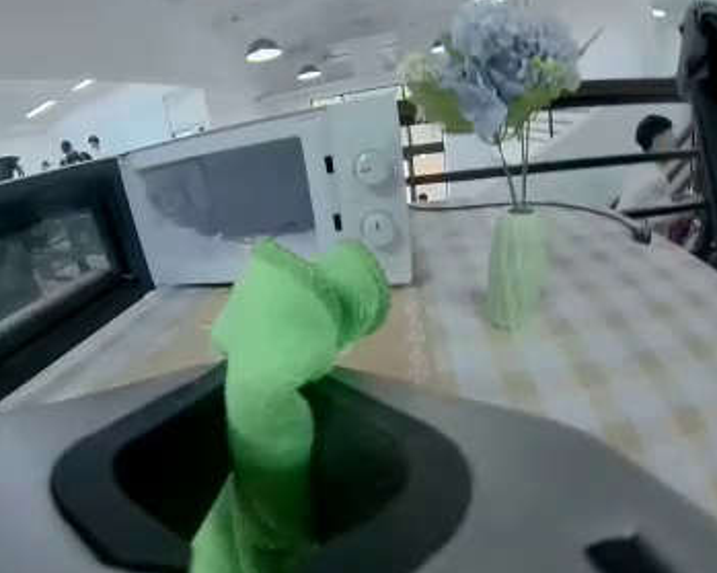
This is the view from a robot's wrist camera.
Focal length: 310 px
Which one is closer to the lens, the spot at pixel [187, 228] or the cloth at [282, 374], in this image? The cloth at [282, 374].
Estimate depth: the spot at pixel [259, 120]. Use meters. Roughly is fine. 0.35 m.
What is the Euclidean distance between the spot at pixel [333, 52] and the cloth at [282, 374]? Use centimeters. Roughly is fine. 666 cm.
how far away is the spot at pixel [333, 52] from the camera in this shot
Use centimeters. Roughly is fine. 497 cm.
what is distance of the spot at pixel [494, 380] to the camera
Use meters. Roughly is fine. 0.29 m.
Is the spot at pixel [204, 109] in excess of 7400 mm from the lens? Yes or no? No.
